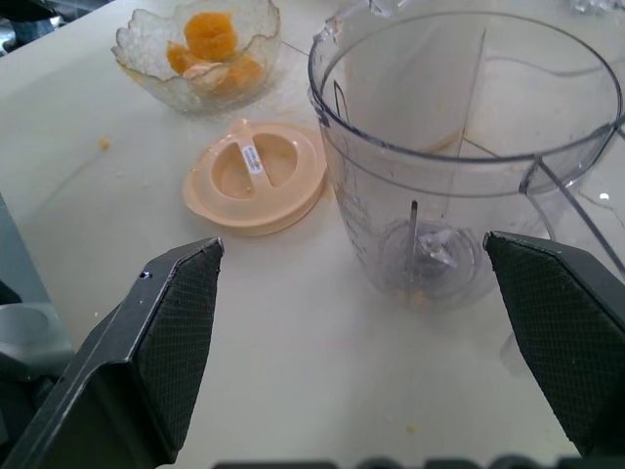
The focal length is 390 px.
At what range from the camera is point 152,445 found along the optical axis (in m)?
0.064

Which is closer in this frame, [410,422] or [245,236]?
[410,422]

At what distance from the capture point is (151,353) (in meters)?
0.061

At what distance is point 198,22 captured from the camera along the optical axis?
450 millimetres

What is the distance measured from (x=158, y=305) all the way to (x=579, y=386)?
0.242ft

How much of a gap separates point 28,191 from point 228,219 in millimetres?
241

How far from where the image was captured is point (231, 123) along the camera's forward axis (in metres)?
0.405

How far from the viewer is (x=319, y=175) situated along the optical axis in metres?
0.325

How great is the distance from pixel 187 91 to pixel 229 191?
135mm

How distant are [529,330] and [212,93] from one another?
389mm

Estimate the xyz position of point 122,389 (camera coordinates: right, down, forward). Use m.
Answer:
(-0.028, 0.023, 0.057)

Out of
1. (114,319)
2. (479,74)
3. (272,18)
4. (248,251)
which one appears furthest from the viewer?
(272,18)

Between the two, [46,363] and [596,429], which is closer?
[596,429]

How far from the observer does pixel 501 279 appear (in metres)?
0.096

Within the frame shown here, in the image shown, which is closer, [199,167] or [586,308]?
[586,308]

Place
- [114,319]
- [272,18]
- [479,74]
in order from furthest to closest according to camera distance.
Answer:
[272,18], [479,74], [114,319]

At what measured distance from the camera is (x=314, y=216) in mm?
320

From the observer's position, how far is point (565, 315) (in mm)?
70

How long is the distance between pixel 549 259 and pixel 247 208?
261 millimetres

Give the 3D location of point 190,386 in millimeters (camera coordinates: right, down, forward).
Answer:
(-23, 29, 74)

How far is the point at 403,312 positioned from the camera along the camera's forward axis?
0.856ft

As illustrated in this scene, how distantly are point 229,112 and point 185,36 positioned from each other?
0.123 metres

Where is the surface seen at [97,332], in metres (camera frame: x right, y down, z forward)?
(-0.033, 0.016, 0.061)
